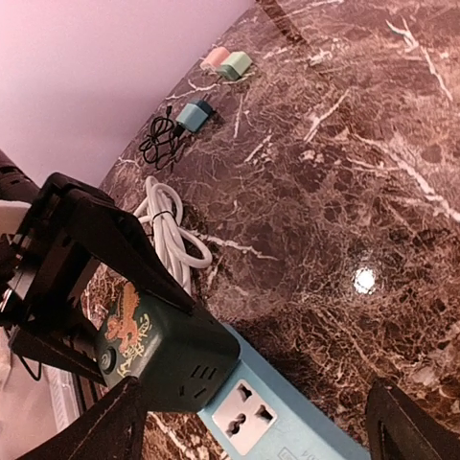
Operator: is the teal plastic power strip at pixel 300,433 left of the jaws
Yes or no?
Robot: no
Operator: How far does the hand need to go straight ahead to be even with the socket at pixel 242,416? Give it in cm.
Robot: It's 4.2 centimeters.
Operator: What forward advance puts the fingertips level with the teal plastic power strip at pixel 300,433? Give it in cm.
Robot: The teal plastic power strip at pixel 300,433: 2.2 centimeters.
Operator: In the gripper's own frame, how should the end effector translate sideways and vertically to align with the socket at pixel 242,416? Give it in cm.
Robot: The sideways and vertical offset from the gripper's axis to the socket at pixel 242,416 is 0.8 centimeters left and 7.8 centimeters down.
